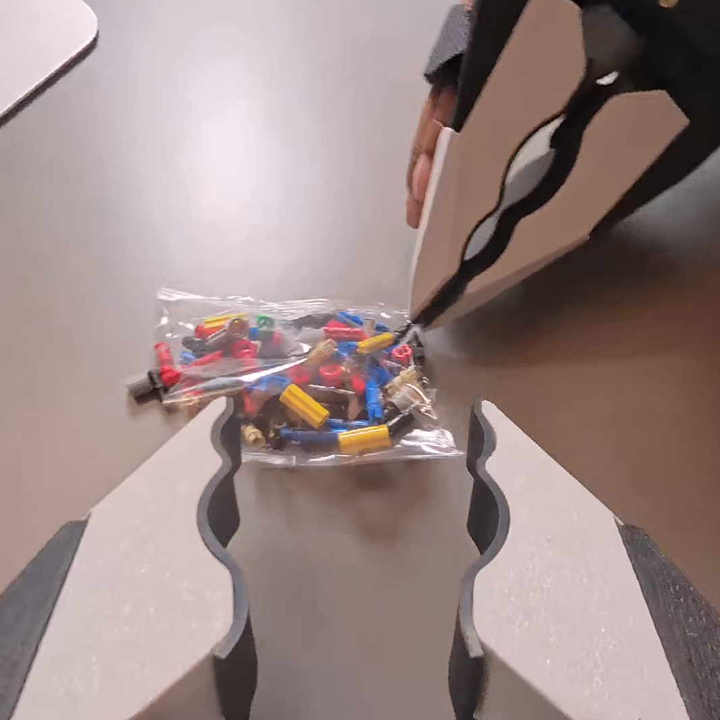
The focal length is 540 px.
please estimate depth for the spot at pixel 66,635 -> It's about 6.6 centimetres away.
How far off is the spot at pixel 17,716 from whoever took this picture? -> Roughly 5.6 centimetres from the viewpoint.
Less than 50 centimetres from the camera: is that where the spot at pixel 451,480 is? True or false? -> true
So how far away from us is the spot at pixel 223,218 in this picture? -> I'd estimate 25.1 centimetres.
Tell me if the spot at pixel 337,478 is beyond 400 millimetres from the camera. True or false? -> false
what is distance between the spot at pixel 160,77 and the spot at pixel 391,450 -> approx 23.1 centimetres
